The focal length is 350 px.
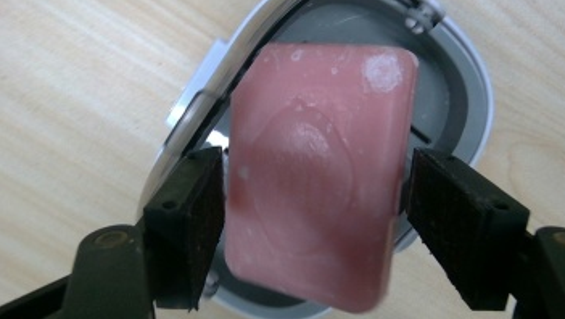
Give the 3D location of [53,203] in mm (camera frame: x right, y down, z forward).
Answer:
(-122, 24, 188)

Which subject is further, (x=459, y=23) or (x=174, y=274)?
(x=459, y=23)

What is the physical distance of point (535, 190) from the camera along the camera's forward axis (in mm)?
168

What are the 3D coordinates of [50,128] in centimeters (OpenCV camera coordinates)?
(-11.6, -1.6, 17.5)

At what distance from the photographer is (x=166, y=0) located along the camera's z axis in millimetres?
153

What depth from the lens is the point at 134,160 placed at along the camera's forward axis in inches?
6.98

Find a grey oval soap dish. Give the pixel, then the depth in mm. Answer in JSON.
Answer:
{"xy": [453, 95], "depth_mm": 153}

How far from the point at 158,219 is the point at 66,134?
13.7cm

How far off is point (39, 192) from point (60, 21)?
90mm

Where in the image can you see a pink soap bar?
(316,144)

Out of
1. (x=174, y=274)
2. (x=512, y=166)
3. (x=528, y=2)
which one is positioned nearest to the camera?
(x=174, y=274)

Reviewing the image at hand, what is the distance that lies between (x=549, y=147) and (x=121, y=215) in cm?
21.5

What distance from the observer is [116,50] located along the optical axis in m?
0.161

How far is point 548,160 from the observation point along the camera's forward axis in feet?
0.536

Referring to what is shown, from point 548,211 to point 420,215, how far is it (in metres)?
0.123

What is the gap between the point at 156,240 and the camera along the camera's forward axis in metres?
0.071

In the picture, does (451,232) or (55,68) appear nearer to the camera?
(451,232)

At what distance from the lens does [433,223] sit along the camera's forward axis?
0.087 meters

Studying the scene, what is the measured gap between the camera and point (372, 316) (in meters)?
0.196
